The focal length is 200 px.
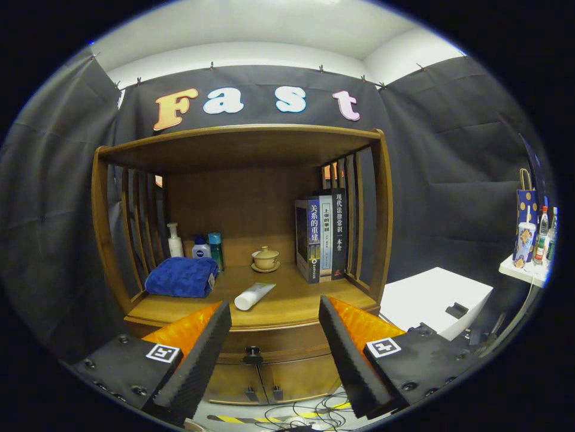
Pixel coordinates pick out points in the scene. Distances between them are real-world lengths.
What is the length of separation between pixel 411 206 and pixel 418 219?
133mm

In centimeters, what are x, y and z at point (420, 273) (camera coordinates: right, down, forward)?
(71.2, 33.5, 81.9)

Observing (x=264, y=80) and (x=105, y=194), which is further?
(x=264, y=80)

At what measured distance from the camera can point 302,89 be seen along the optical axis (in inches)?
50.19

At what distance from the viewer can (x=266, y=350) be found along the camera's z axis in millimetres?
338

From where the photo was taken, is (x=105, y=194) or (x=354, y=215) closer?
(x=105, y=194)

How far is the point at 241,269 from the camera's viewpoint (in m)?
0.692

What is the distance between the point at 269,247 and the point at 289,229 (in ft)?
0.370

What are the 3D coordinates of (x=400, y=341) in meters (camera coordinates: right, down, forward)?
(0.056, 0.067, 0.063)

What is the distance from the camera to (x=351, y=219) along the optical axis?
1.782 feet

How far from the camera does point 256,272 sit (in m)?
0.663

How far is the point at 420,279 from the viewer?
762 mm

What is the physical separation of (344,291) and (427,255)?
114.1 centimetres

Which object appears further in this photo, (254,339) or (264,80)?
(264,80)

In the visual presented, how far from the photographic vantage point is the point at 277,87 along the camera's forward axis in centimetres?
124.6

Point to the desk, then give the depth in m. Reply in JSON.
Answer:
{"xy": [296, 306], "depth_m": 0.423}

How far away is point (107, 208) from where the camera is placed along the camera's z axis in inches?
11.79

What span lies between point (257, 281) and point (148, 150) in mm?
523
